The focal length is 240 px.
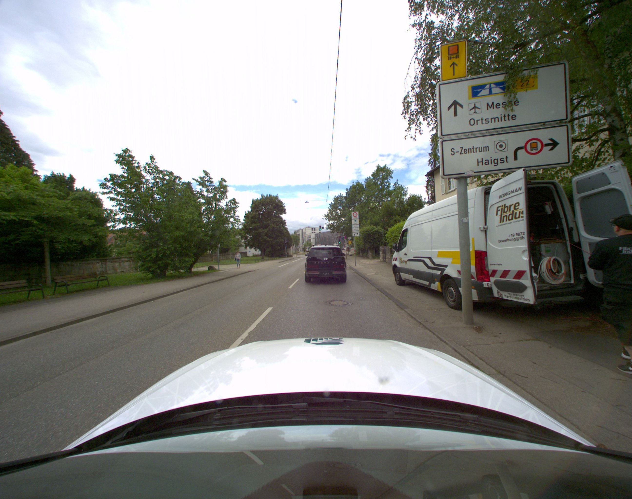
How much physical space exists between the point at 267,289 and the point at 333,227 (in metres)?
38.2

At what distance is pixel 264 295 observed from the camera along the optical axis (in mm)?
7700

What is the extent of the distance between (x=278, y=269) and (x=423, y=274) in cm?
1353

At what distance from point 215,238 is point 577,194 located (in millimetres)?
17888

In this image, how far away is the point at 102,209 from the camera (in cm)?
1414

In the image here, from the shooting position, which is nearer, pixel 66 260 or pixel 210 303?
pixel 210 303

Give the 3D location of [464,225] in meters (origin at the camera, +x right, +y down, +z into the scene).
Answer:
(2.85, -0.43, 4.67)

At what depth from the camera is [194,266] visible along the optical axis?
1861 centimetres

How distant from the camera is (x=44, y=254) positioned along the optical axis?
43.8 ft

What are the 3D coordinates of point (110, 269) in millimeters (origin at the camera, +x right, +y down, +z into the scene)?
(-16500, 1630, 18603)

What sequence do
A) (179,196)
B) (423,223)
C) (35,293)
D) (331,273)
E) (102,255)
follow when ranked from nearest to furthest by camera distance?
(423,223) → (331,273) → (35,293) → (179,196) → (102,255)

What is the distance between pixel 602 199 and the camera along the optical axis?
3876mm

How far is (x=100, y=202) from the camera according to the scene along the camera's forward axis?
54.5 ft

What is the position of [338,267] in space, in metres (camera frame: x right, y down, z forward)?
(0.74, 0.78, 9.85)

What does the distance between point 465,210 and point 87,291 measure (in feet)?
51.0

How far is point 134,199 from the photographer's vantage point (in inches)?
506

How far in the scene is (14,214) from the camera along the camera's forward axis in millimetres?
10298

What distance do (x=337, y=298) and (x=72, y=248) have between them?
17906 millimetres

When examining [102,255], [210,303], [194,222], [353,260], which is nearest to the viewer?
[210,303]

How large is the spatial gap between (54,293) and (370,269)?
15.8m

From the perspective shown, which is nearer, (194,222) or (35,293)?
(35,293)

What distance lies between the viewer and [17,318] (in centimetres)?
642

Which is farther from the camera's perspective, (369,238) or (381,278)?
(369,238)
